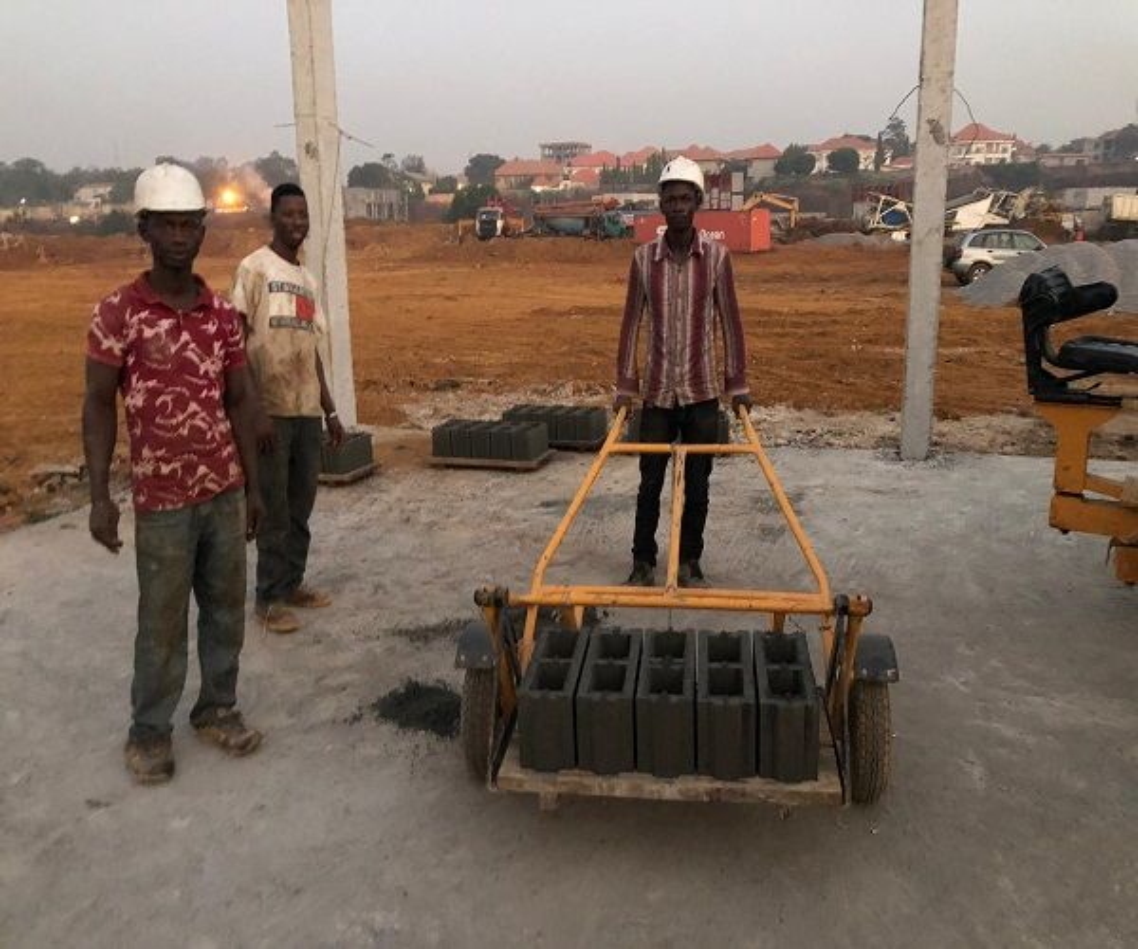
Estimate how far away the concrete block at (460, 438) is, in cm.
828.9
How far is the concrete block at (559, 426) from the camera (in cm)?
886.7
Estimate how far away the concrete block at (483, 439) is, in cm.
823.4
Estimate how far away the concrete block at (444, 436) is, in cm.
839.1
